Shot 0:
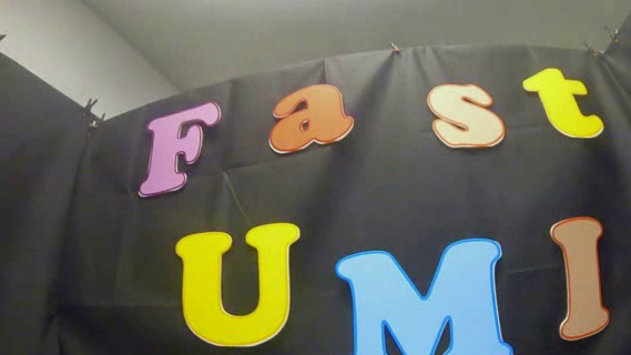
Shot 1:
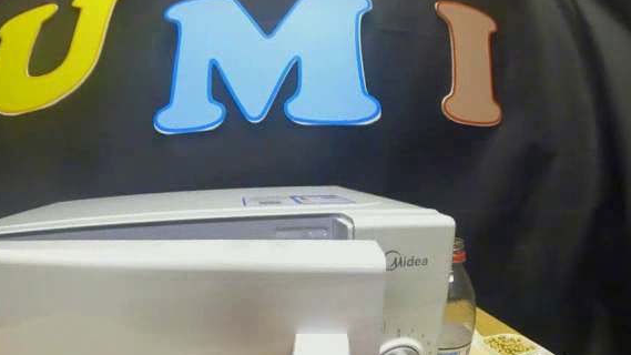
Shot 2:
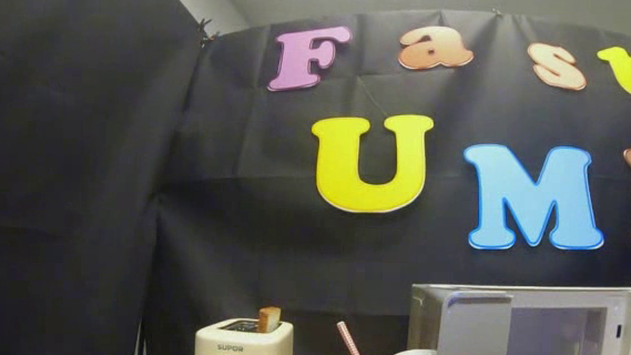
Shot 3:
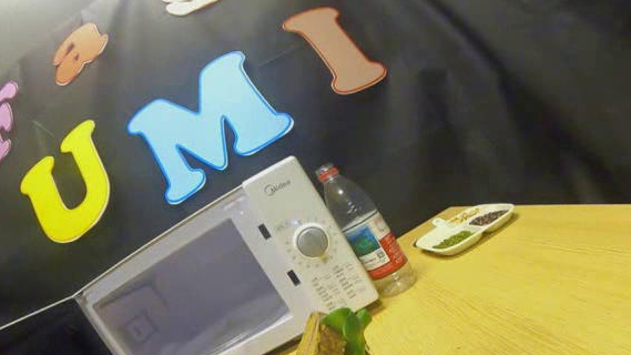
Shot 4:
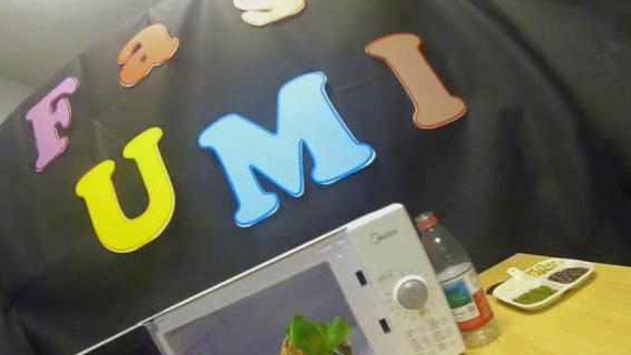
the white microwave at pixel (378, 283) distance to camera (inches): 15.5
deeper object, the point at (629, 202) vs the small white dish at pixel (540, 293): point at (629, 202)
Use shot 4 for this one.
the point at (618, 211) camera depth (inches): 24.6
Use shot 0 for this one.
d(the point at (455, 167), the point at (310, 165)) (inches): 13.2
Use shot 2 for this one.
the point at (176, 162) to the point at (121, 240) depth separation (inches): 7.9
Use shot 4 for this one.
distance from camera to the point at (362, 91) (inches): 32.3
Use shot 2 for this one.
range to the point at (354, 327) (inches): 29.2
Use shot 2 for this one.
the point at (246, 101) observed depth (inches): 42.8
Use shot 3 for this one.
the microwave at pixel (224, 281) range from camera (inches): 18.0
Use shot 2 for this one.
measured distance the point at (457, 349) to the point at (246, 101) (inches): 41.7
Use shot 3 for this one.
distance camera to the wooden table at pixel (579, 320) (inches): 7.4
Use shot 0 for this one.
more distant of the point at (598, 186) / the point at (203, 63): point at (203, 63)
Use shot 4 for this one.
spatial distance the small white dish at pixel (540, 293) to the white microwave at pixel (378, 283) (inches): 10.2
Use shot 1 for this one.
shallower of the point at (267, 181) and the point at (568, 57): point at (267, 181)
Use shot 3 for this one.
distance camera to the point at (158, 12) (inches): 36.1
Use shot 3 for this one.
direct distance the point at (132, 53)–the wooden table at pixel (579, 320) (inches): 43.7
